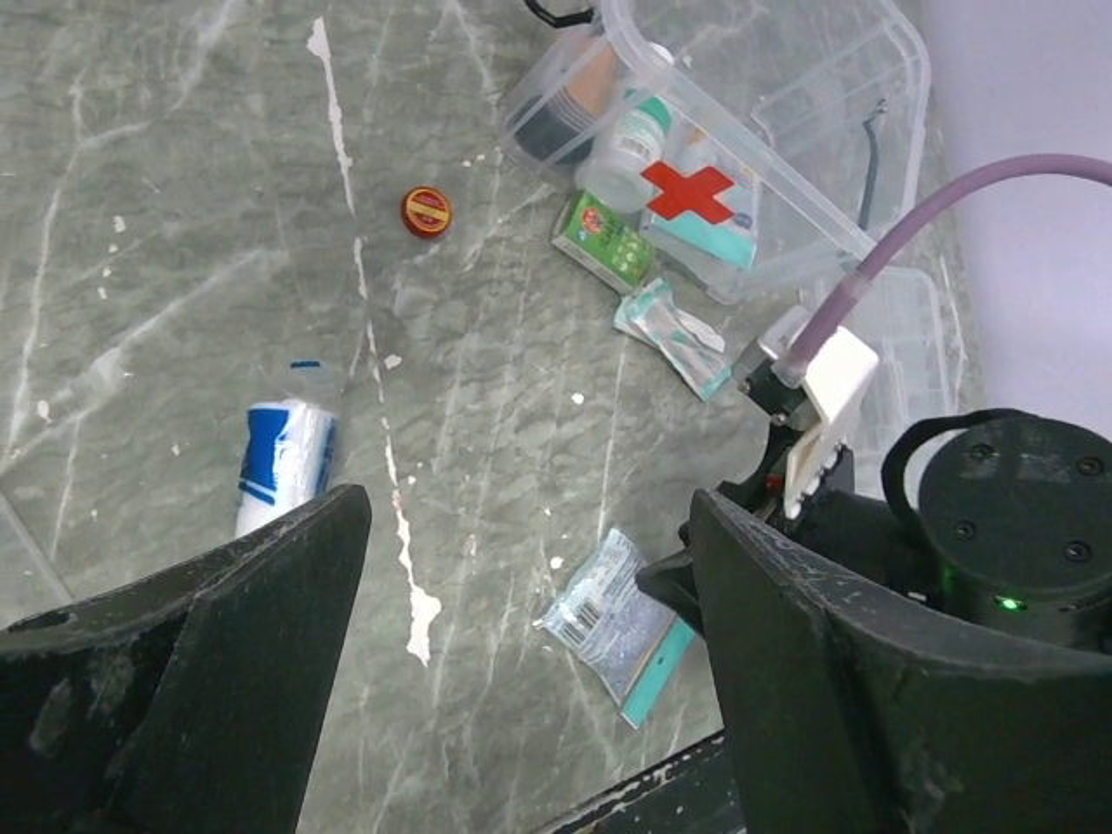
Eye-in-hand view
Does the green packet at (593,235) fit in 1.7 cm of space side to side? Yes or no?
no
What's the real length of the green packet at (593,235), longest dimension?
6.1 cm end to end.
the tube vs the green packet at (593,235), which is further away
The farther one is the green packet.
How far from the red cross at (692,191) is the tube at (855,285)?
My estimate is 16.1 cm.
